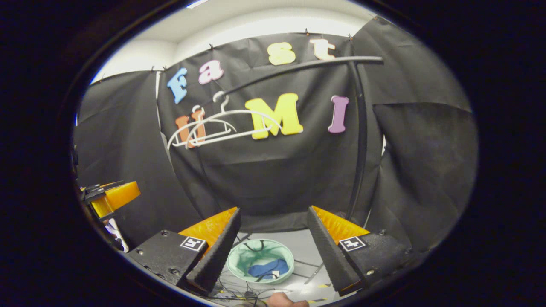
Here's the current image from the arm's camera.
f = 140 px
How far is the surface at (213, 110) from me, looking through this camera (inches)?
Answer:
33.4 in
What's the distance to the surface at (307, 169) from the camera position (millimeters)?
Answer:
1015 mm
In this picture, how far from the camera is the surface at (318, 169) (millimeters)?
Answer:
1022 mm
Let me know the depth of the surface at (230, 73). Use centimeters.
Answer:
76.3 cm
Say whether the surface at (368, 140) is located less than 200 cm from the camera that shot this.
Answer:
Yes
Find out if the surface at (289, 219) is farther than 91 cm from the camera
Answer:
Yes
